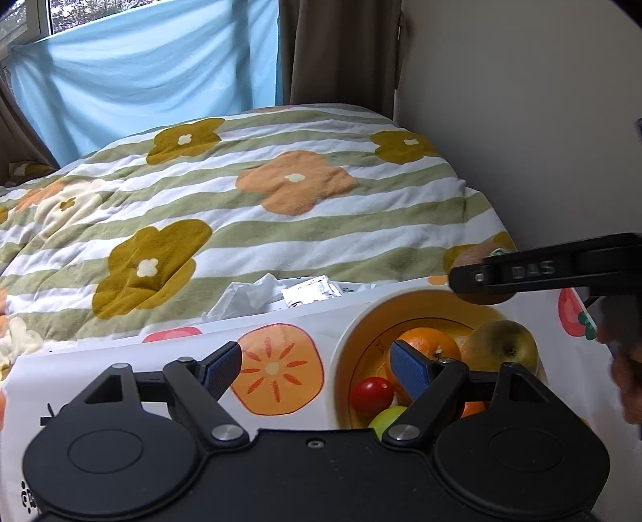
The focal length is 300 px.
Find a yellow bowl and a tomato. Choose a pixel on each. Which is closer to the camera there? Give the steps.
Yellow bowl: at (364, 345), depth ≈ 24.4 cm
Tomato: at (373, 394), depth ≈ 19.8 cm
Compare the depths: 19.8 < 24.4
Closer: tomato
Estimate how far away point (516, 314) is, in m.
0.28
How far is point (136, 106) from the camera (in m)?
1.01
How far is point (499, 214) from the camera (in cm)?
83.1
